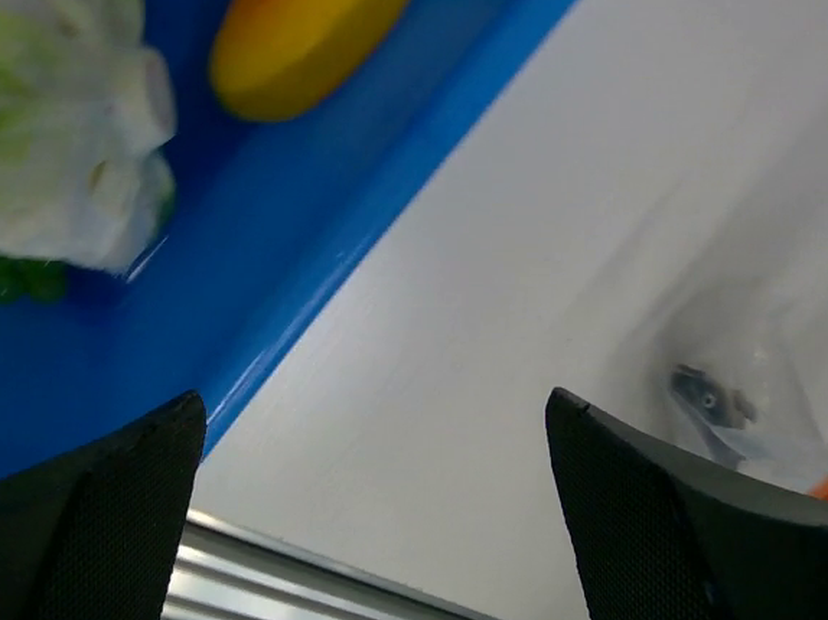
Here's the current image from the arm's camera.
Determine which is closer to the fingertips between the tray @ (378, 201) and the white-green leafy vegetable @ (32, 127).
The tray

